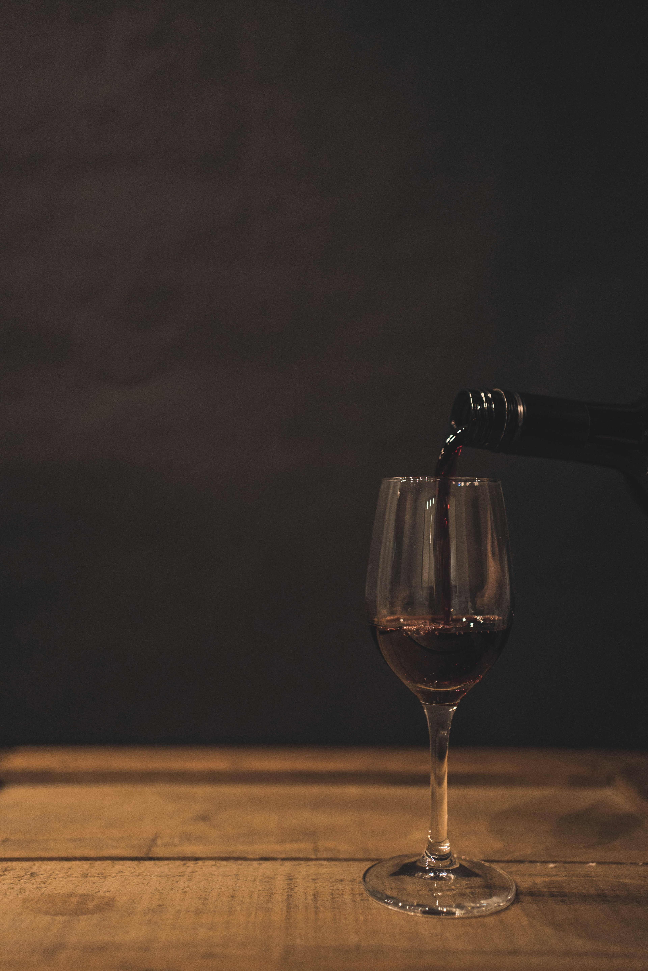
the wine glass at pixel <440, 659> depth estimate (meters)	0.539
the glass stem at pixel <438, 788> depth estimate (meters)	0.548
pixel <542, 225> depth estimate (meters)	0.775
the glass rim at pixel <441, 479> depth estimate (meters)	0.542
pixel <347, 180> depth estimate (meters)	0.770
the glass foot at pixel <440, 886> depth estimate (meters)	0.528
